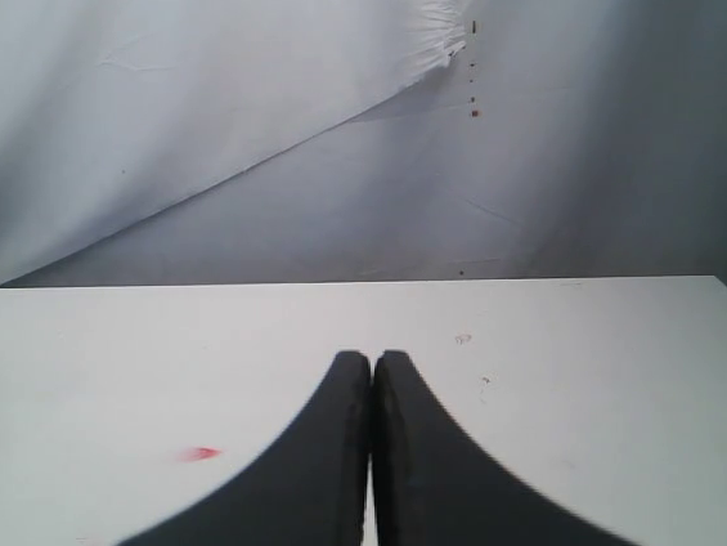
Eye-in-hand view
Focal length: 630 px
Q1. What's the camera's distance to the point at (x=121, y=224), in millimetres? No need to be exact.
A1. 1016

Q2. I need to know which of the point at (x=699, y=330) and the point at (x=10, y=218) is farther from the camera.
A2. point at (x=10, y=218)

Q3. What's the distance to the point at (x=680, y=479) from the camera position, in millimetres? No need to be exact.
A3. 422

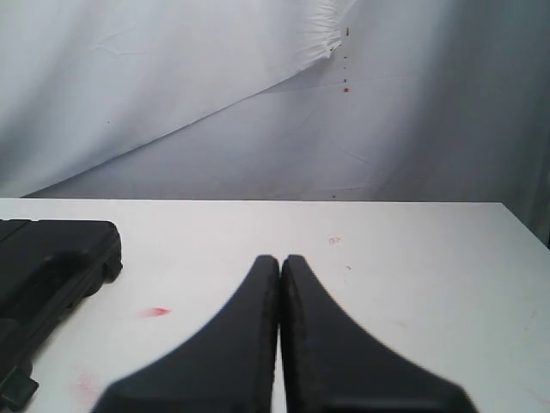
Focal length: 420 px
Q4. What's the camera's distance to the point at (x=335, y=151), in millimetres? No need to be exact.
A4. 994

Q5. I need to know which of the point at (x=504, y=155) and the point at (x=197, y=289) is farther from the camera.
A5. point at (x=504, y=155)

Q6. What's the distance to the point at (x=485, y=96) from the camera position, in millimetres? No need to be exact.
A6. 919

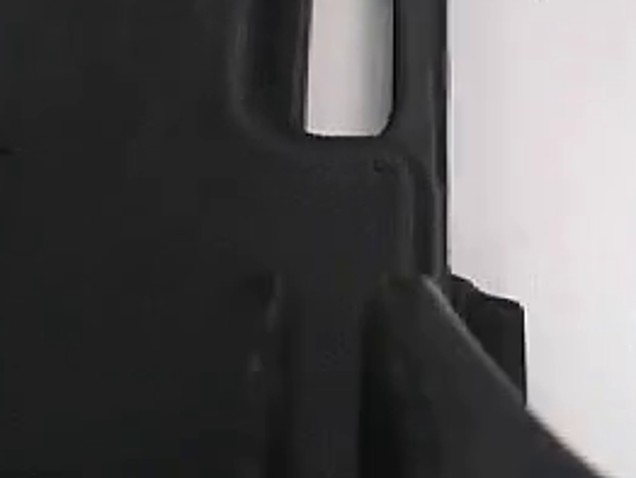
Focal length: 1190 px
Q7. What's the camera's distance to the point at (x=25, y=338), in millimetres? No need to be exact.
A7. 276

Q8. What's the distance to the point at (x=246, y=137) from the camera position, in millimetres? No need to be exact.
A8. 284

